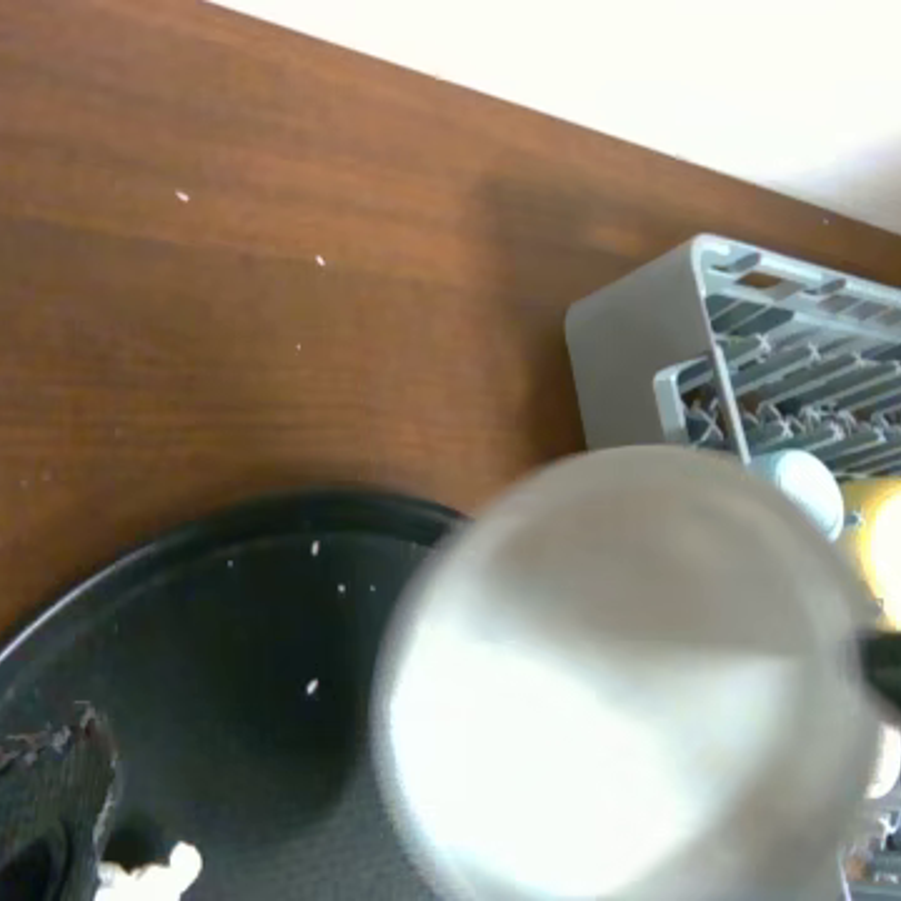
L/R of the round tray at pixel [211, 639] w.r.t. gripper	left
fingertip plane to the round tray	0.192 m
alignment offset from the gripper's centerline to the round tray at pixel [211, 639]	left by 0.124 m, down by 0.141 m
